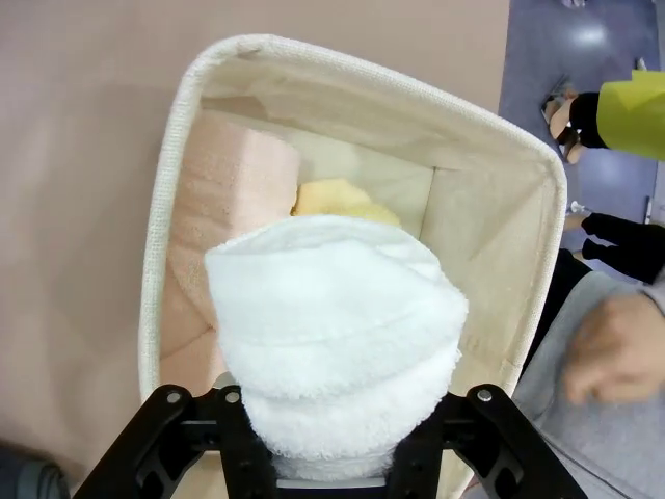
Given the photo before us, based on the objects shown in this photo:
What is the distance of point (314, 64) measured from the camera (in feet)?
0.46

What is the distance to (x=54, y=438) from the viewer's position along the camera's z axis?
0.24m

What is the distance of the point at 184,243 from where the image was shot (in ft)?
0.65

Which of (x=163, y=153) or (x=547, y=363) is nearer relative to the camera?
(x=163, y=153)

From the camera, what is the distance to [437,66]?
0.30 metres

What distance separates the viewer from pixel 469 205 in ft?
0.91

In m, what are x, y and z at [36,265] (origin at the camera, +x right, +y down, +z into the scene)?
(-0.222, 0.007, 0.220)

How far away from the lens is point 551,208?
204 mm

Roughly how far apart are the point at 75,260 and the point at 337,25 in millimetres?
270

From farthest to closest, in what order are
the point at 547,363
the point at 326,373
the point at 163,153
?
the point at 547,363, the point at 163,153, the point at 326,373

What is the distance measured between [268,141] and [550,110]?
1699 mm

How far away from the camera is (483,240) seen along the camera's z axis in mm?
261

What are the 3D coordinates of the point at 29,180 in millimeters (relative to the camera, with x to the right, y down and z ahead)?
(-221, -56, 206)

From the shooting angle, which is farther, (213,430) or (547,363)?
(547,363)

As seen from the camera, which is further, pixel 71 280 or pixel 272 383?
pixel 71 280

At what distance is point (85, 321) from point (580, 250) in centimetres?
195.3

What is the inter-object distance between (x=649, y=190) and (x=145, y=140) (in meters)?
2.91

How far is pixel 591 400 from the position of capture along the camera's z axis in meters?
0.36

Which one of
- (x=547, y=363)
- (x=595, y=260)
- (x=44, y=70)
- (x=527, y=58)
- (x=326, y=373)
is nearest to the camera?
(x=326, y=373)

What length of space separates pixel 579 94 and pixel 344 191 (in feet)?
5.78

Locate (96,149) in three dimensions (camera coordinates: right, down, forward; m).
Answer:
(-0.167, -0.076, 0.221)

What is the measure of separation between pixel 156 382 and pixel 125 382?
0.16 meters

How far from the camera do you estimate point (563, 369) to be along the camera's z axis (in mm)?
415
